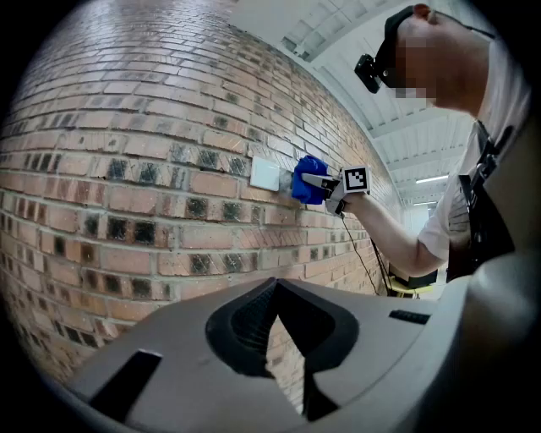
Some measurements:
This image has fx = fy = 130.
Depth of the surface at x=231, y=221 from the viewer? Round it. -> 0.30 m
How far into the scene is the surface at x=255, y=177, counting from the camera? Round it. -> 0.34 m
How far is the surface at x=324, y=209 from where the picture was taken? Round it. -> 0.51 m
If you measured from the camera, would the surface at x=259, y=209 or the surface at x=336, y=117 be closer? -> the surface at x=259, y=209
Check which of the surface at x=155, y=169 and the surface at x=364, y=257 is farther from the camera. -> the surface at x=364, y=257
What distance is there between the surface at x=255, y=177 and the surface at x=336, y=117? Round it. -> 0.91 m
